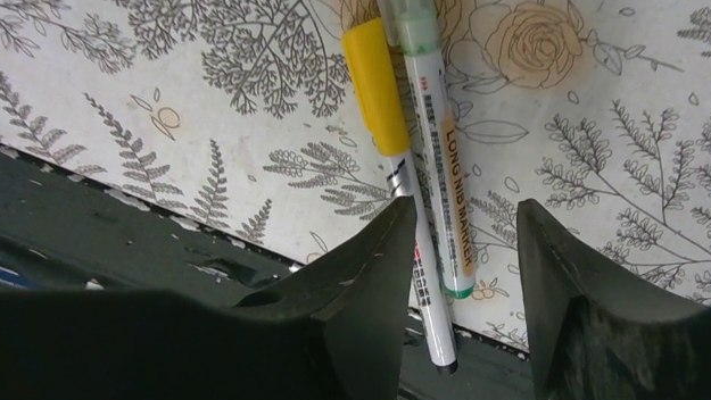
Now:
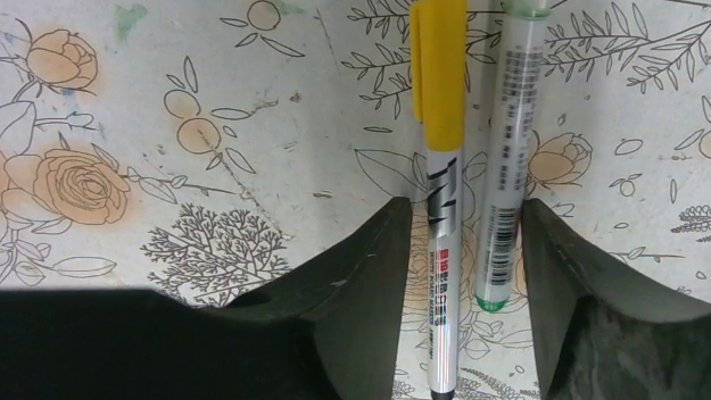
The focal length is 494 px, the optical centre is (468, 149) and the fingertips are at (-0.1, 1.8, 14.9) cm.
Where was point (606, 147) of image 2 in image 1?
out of view
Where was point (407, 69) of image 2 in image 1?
out of view
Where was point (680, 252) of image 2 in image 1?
[680, 64]
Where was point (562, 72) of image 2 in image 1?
out of view
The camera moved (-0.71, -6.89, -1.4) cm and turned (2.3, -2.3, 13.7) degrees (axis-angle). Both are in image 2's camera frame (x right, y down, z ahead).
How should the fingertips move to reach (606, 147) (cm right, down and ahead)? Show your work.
In image 1: out of view, so can't triangulate
Depth: about 14.5 cm
Right of the camera = (x - centre x) * depth / focal length = (606 - 468) * 14.5 / 494 = 4.1 cm
Down from the camera = (y - centre y) * depth / focal length = (147 - 149) * 14.5 / 494 = -0.1 cm
From the fingertips = (right, down, depth) - fingertips = (4.1, -0.1, 14.5) - (-0.1, 1.8, 14.9) = (4.2, -1.9, -0.4) cm
Between the fingers? maybe
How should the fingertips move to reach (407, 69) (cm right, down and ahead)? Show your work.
In image 1: out of view, so can't triangulate
Depth: about 13.5 cm
Right of the camera = (x - centre x) * depth / focal length = (407 - 468) * 13.5 / 494 = -1.7 cm
Down from the camera = (y - centre y) * depth / focal length = (69 - 149) * 13.5 / 494 = -2.2 cm
From the fingertips = (right, down, depth) - fingertips = (-1.7, -2.2, 13.5) - (-0.1, 1.8, 14.9) = (-1.6, -4.0, -1.4) cm
Between the fingers? no
